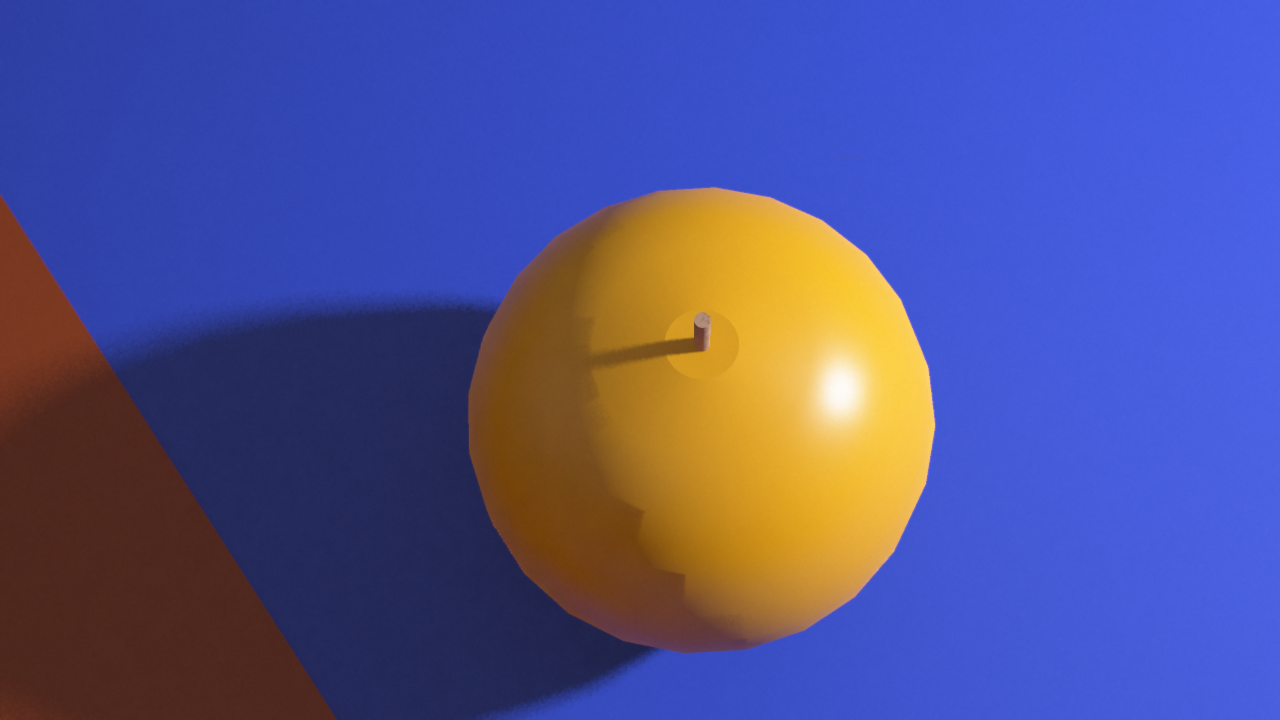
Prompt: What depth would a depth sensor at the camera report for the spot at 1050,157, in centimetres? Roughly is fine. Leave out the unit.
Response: 36

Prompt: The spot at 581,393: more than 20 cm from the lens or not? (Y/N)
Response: Y.

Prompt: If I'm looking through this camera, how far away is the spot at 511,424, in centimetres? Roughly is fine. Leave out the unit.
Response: 28

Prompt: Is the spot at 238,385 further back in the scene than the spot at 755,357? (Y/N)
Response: Y.

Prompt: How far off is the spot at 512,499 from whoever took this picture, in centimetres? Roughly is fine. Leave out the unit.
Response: 28

